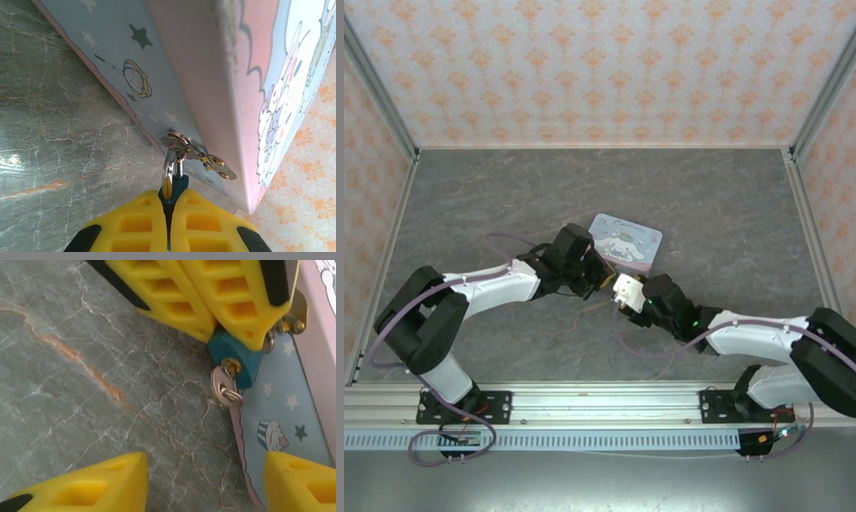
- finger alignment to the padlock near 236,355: 1.1 cm right, then 3.1 cm up
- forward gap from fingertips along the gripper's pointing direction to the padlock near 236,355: 2.1 cm
